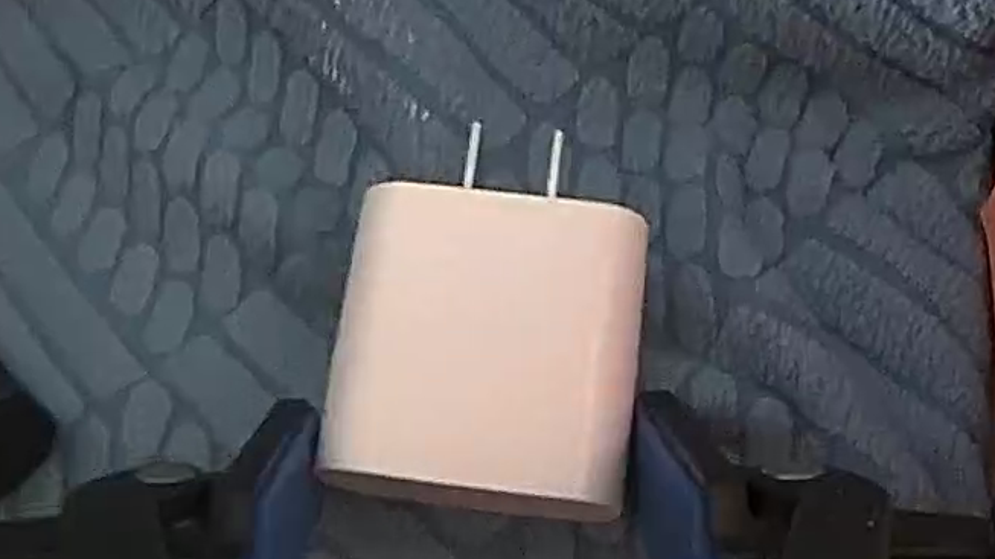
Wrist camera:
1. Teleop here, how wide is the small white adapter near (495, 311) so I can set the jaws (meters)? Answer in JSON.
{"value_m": 0.036}
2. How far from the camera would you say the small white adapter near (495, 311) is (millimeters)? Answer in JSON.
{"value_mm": 135}
